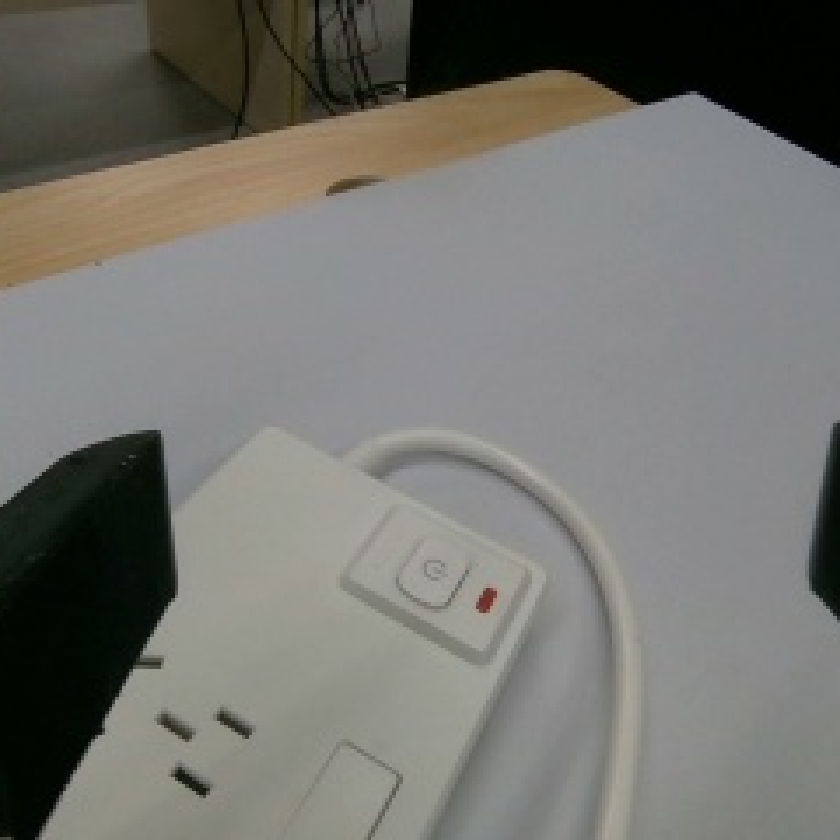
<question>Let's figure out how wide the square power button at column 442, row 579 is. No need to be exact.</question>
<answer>36 millimetres</answer>
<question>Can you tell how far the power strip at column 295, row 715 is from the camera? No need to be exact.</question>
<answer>150 millimetres</answer>
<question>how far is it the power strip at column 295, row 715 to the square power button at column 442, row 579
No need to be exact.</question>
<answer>45 millimetres</answer>
